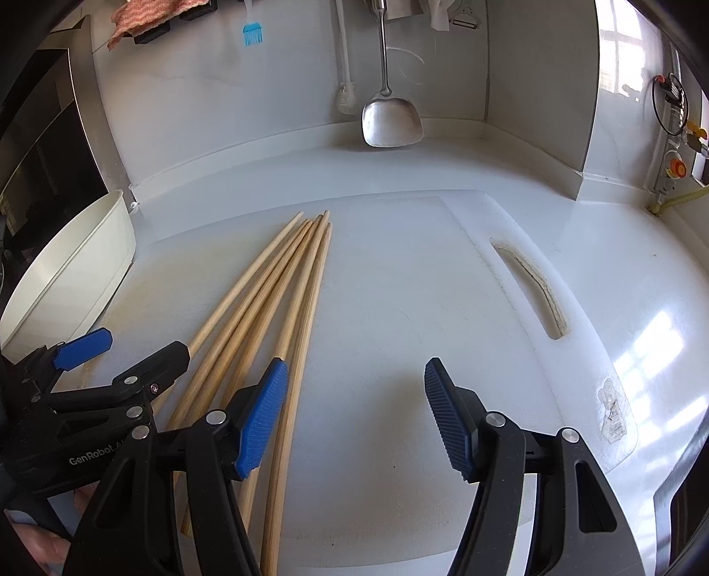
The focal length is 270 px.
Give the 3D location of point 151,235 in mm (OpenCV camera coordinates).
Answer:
(-272, -88, 279)

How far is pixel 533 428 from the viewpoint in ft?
0.325

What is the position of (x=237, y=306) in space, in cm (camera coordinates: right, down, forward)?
(-7.3, 0.2, 15.7)

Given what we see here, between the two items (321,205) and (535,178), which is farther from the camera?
(535,178)

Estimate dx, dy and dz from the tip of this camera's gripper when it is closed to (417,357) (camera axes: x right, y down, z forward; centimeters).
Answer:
(2.9, -0.9, 0.2)

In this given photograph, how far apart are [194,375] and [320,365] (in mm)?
73

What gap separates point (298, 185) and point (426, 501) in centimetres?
32.5

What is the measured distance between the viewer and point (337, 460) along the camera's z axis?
0.102 m

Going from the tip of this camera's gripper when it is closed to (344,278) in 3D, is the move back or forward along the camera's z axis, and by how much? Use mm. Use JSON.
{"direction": "forward", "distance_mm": 44}

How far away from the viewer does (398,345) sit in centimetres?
13.8

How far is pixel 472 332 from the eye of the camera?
0.139m

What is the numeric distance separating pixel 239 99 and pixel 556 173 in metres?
0.519

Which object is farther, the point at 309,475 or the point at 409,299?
the point at 409,299

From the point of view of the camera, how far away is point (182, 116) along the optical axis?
1.068 feet

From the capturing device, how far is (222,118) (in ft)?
1.163

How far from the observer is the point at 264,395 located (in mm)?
90

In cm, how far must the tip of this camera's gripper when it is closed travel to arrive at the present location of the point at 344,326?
3.1

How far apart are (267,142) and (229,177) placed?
0.097 m

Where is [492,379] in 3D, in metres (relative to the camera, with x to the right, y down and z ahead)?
(0.067, 0.038, 0.119)

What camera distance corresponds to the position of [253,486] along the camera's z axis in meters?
0.092

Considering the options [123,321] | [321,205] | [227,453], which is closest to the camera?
[227,453]

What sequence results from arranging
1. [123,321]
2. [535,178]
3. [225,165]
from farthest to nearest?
[225,165], [535,178], [123,321]

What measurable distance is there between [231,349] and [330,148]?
0.392 m

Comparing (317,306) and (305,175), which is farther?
(305,175)

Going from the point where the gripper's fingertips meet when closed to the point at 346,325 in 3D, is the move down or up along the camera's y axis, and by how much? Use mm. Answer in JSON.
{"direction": "up", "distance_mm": 24}

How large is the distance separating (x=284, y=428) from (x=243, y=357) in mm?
45

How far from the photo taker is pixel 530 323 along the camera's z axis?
13.8 centimetres
